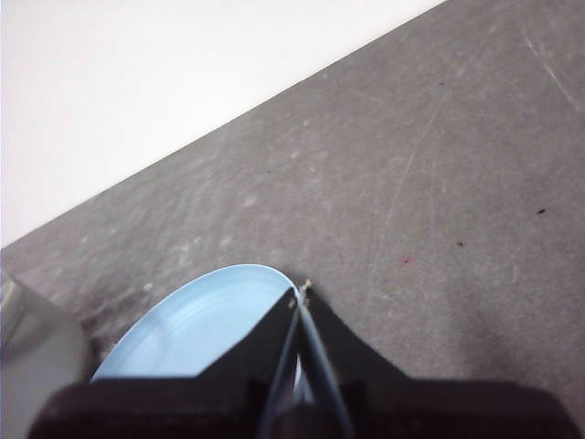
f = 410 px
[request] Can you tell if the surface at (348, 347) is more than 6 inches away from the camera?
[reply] no
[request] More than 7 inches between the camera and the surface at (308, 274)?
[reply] yes
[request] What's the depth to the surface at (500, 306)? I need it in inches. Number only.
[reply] 9.0
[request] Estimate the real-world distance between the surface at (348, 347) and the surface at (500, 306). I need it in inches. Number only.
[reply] 6.8
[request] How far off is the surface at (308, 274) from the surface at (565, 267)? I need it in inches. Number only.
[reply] 6.9
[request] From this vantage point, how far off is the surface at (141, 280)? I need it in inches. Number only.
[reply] 18.7
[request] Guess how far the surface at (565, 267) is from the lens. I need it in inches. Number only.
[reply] 8.9
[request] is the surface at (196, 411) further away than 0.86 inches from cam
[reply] yes
